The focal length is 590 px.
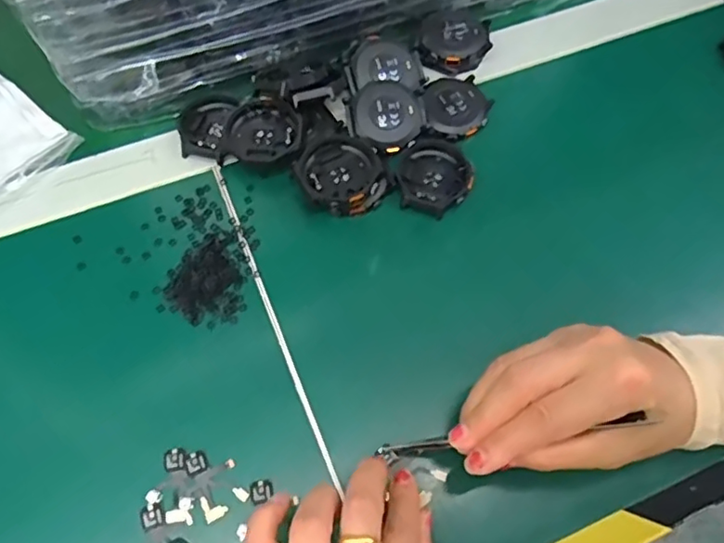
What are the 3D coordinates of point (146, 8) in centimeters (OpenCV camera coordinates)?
(-13.0, -15.8, 35.8)

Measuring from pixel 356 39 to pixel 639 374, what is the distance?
1.009ft

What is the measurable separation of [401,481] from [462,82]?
0.889ft

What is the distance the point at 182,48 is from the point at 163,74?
0.02 meters

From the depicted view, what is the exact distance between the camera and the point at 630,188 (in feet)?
2.12

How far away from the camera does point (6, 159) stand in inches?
15.51

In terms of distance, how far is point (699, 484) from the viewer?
0.31 meters

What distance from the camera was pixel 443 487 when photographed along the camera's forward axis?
308 mm

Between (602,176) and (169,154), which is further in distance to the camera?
(602,176)

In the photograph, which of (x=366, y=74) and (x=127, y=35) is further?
(x=366, y=74)

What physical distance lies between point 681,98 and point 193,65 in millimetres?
397

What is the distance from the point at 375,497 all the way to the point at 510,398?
0.242 ft

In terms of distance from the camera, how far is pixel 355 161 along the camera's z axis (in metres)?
0.38

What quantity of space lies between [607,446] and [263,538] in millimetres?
157

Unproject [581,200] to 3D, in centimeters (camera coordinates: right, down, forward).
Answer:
(25.6, -8.3, 68.5)

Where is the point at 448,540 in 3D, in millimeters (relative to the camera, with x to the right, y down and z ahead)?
(44, 135, 296)

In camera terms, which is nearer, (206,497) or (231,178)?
(206,497)

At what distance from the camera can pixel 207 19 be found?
1.252 ft

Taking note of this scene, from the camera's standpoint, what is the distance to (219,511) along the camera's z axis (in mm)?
299

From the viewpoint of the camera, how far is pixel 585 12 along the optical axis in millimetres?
459

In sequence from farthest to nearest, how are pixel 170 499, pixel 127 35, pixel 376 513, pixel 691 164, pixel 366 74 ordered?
pixel 691 164, pixel 366 74, pixel 127 35, pixel 170 499, pixel 376 513

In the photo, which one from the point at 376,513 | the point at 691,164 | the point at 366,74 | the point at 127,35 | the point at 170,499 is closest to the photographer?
the point at 376,513

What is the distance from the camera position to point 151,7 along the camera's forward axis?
35.9cm
